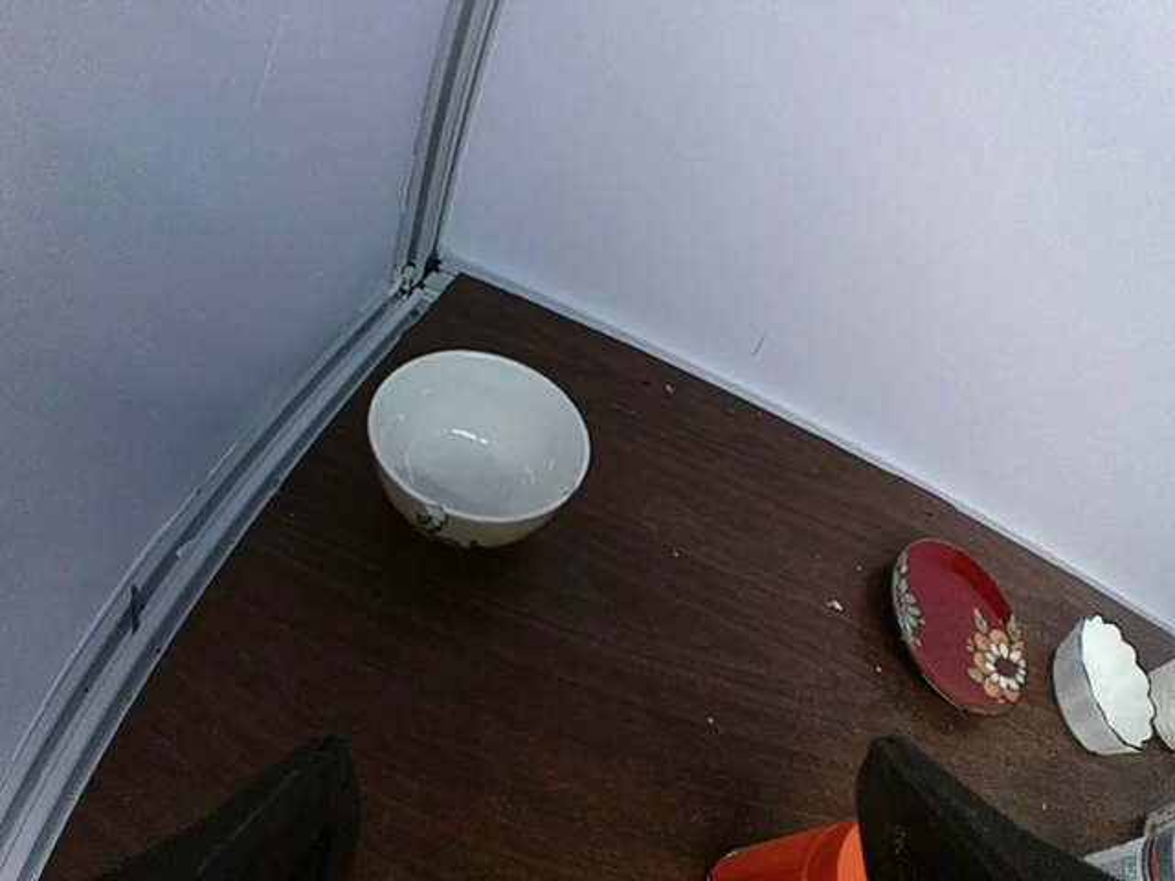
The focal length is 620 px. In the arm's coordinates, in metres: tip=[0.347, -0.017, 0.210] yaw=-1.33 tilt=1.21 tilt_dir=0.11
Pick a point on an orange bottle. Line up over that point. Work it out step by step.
Orange bottle: pixel (821, 854)
Where the gripper would land: (455, 868)
Error right in the image ≈ 0.122 m
Error up in the image ≈ -0.001 m
Image right, in the arm's axes = (cos(yaw), sin(yaw)) = (cos(-1.33), sin(-1.33)) = (0.238, -0.971)
Image up, in the arm's axes = (-sin(yaw), cos(yaw)) = (0.971, 0.238)
Move = error right · image right + error up · image up = 0.122 · (0.238, -0.971) + (-0.001) · (0.971, 0.238) = (0.028, -0.119) m
New position = tip + move = (0.347, -0.017) + (0.028, -0.119) = (0.375, -0.136) m
Distance to move = √(0.028² + (-0.119)²) = 0.122 m
Lined up before moving (within 0.02 m)? 0.122 ≥ 0.02, so no
